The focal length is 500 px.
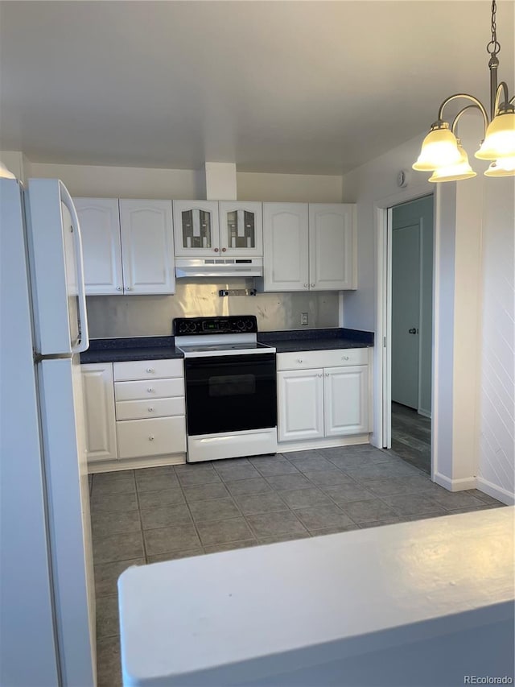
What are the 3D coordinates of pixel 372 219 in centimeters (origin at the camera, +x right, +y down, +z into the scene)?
(96, -104, 423)

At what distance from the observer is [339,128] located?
3387 millimetres

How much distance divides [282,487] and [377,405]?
128 cm

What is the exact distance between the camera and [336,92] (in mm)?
2760

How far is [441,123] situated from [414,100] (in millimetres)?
1492

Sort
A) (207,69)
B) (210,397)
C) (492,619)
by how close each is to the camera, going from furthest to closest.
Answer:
1. (210,397)
2. (207,69)
3. (492,619)

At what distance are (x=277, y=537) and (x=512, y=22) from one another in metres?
2.71

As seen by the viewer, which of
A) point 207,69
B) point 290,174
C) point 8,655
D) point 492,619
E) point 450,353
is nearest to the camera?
point 492,619

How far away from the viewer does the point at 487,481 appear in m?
3.32

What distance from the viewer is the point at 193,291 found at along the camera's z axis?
450 cm

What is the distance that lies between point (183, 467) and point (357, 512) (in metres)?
1.48

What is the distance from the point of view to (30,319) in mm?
1414

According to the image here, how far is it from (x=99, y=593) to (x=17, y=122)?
108 inches

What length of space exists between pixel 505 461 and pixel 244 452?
1.91 meters

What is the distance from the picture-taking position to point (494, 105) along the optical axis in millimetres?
1585

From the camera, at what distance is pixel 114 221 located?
395 cm

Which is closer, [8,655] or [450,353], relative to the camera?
[8,655]

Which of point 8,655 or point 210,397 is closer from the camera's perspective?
point 8,655

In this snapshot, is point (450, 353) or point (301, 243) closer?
point (450, 353)

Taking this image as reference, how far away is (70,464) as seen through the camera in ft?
4.95

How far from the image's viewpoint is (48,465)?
149 centimetres

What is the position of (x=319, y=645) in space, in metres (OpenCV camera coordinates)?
(0.06, 0.30, 0.50)

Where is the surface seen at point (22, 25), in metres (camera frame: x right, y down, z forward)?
(-0.94, -1.27, 2.01)
